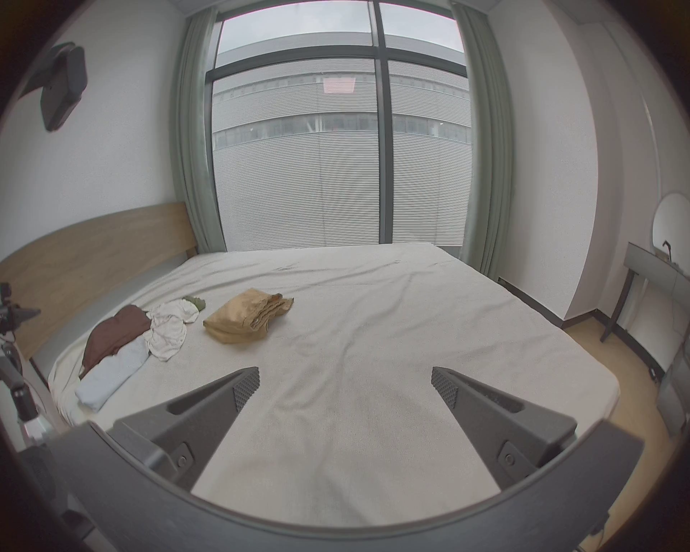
Q1. Tell me how far into the scene point <217, 198> sits, measured from the camera.
A1. about 1.32 m

Q2. What depth would a depth sensor at the camera report for point <205, 128>?
A2. about 1.02 m

Q3. What's the depth to point <272, 237>?
A3. about 1.47 m

Q4. Give me the depth of point <473, 183>.
A4. about 1.17 m

